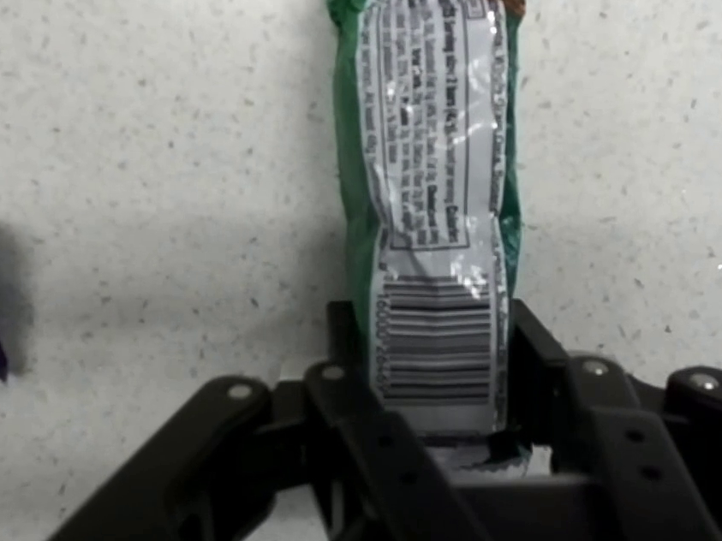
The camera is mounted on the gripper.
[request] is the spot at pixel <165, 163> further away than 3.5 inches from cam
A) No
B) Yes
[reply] B
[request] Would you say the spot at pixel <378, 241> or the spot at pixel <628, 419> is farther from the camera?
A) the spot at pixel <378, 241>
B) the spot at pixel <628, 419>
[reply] A
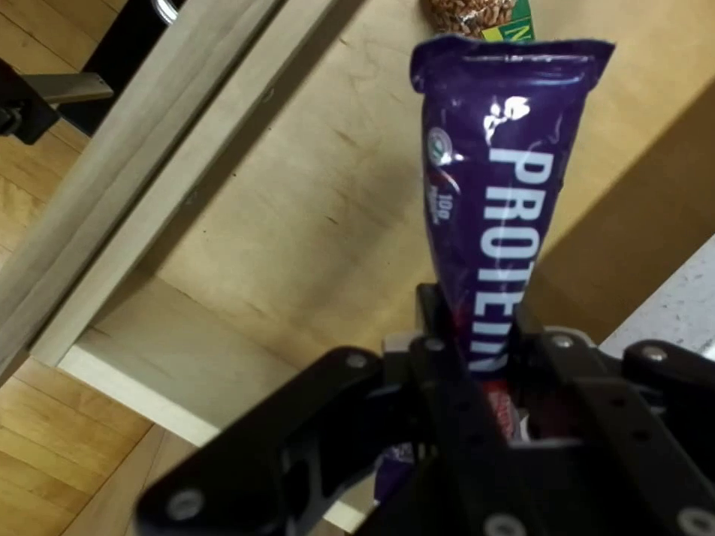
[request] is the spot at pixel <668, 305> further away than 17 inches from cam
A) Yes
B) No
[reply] B
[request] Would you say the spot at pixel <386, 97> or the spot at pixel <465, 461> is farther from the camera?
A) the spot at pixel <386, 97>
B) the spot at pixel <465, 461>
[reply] A
